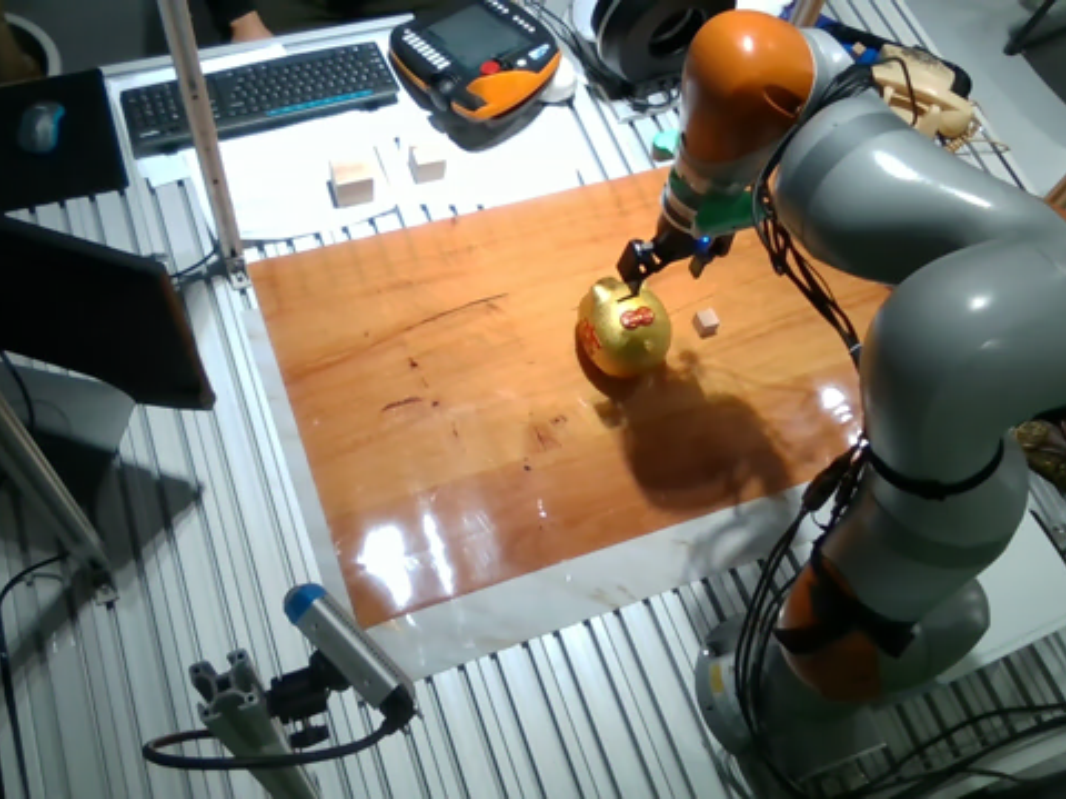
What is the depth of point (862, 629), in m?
0.915
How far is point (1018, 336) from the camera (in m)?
0.690
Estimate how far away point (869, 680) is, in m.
0.942
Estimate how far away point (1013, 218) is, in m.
0.774
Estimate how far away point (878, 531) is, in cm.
88.0
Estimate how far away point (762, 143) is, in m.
1.010
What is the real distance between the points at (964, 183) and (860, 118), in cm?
10.7
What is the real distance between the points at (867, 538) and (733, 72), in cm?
44.8
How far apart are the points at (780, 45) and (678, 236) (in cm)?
29.1
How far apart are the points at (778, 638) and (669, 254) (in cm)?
49.7
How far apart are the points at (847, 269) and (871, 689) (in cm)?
39.7
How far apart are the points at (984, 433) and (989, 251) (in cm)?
13.4
